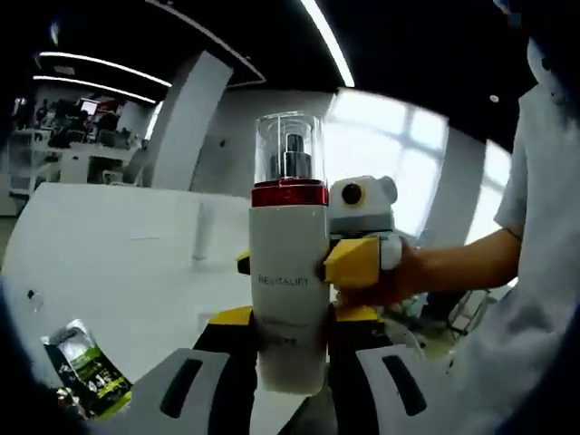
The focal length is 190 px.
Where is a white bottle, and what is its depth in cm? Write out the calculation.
Pixel: (288, 221)
Edges: (250, 254), (326, 252)
Apparent size = √((326 − 250)² + (254 − 252)²) = 76 px
Physical size ≈ 3.6 cm
Distance = focal length × physical size / apparent size = 190 × 3.6 / 76 = 9.0 cm
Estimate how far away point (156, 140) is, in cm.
212.7
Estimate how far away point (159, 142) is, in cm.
208.2
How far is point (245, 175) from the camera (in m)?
2.95
